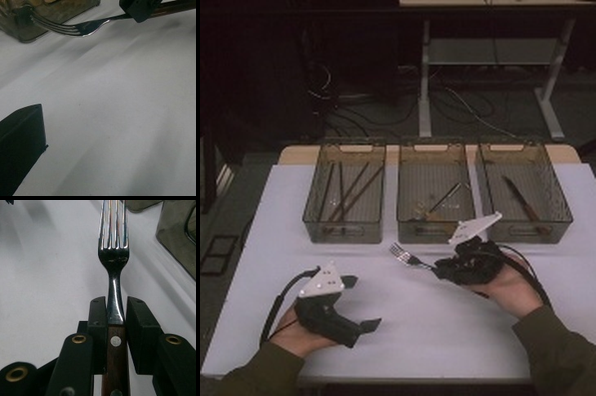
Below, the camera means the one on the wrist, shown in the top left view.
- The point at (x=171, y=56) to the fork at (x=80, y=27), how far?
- 11.3cm
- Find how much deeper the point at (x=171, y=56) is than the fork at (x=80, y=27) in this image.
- 3.4cm
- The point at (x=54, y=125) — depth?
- 14.0cm
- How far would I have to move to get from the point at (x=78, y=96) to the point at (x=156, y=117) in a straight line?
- 7.1cm
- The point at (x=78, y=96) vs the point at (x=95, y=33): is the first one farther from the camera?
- no
